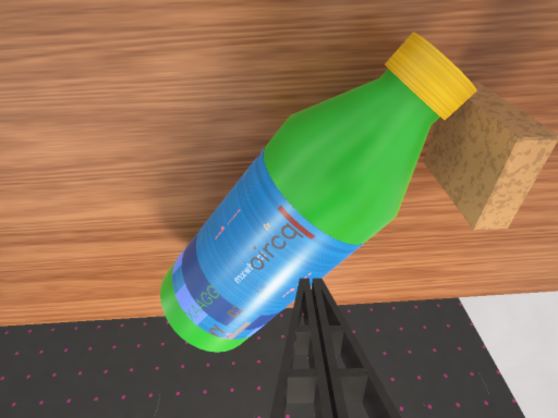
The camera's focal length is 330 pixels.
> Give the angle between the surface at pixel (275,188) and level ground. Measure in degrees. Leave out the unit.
54
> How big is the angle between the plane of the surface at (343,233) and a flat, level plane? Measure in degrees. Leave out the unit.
6
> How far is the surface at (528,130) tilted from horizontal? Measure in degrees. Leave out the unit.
90
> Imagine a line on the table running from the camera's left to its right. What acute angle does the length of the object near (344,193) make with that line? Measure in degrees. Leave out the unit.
53
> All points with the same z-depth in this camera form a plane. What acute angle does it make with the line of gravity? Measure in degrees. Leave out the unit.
51
